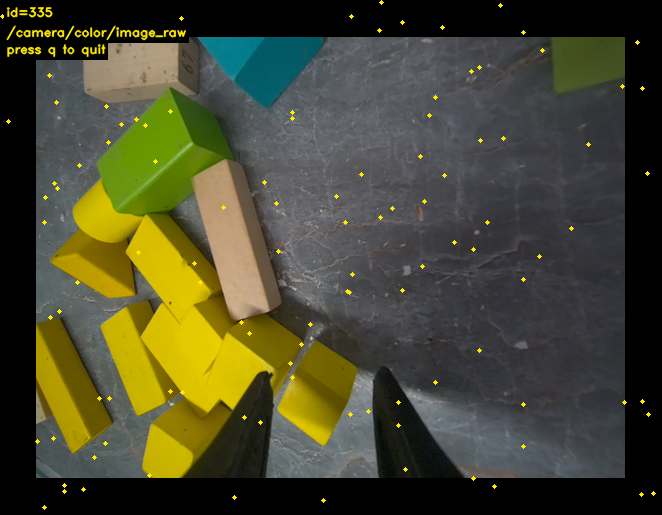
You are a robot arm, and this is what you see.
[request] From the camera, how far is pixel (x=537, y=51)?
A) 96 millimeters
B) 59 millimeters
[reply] A
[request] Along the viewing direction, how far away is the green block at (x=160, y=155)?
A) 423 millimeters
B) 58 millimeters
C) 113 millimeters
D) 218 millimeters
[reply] C
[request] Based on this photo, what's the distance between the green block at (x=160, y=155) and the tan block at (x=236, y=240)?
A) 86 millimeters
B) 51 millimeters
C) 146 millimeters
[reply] B
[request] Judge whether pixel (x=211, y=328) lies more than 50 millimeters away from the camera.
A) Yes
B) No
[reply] A
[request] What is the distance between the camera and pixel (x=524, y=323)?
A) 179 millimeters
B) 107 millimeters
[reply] B
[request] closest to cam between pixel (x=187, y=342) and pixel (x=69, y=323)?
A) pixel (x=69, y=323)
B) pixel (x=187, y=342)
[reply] B
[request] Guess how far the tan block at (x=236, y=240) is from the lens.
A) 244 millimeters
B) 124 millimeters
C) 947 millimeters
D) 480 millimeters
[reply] B
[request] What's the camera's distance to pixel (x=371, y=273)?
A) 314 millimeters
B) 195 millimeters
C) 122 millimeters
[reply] C
